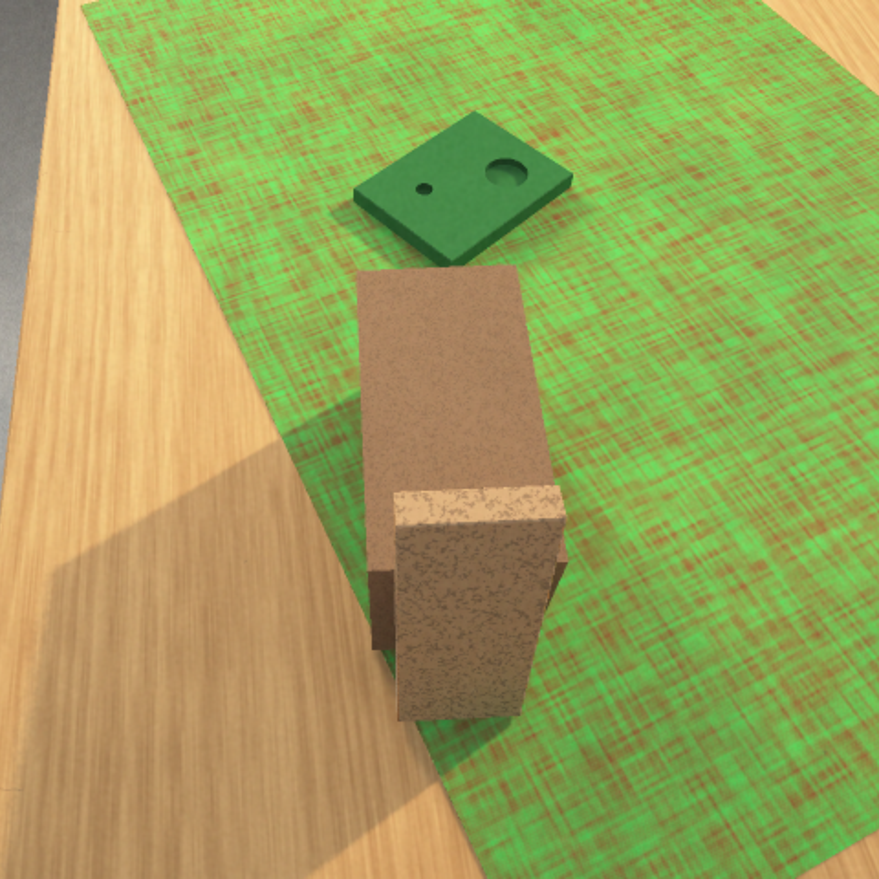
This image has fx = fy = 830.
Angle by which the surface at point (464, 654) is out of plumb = 12 deg
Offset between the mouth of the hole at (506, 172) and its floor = 0.4 cm
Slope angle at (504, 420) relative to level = 0 deg
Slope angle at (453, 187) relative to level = 0 deg
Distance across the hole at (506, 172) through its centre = 2.1 cm
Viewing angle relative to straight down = 32 deg
